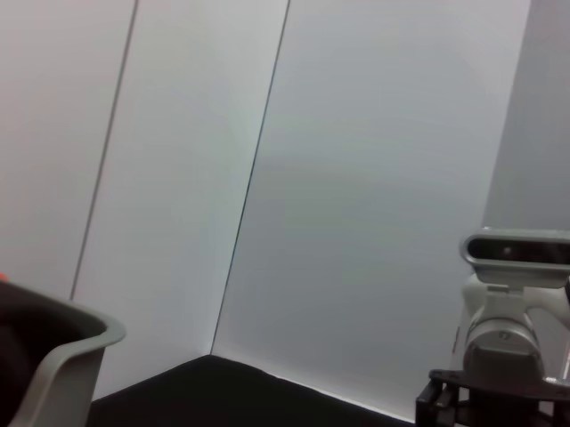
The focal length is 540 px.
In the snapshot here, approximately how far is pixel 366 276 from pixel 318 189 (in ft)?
0.546

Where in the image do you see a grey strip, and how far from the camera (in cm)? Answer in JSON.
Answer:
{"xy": [545, 116], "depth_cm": 135.8}

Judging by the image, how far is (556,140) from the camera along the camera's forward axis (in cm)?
133.1

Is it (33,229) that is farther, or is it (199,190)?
(199,190)

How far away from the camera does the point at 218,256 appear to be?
35.81 inches

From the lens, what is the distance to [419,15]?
89.3cm

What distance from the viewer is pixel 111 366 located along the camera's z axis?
2.379 feet

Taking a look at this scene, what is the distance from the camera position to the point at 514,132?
1.401 metres

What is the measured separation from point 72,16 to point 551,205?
1170mm

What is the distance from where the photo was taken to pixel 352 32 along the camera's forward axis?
3.025 feet

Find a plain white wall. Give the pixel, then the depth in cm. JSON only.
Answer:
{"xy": [374, 205], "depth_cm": 88.9}

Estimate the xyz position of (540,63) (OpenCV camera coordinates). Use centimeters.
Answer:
(66.3, -38.8, 139.3)

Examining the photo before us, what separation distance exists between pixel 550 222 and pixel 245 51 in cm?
88.3

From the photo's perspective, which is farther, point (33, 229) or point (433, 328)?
point (433, 328)

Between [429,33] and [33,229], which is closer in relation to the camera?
[33,229]

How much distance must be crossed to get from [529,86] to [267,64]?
811 mm

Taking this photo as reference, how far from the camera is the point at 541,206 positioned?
4.371ft

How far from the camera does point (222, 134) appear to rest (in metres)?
0.849

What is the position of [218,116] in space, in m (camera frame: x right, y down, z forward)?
(-0.092, -0.153, 0.830)
